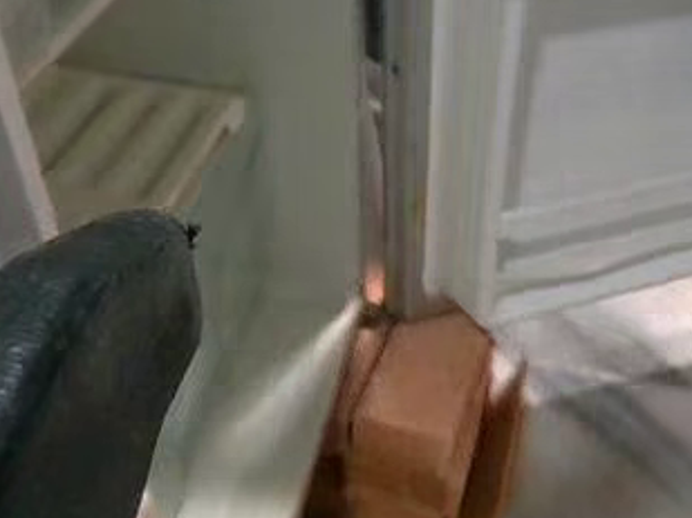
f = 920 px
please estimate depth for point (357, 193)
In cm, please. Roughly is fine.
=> 74 cm.
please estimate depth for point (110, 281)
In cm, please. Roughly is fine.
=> 8 cm.
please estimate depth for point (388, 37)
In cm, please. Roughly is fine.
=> 66 cm.
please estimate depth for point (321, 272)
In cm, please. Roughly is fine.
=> 82 cm.
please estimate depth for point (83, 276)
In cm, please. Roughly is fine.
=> 8 cm.
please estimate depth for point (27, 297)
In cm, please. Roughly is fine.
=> 7 cm.
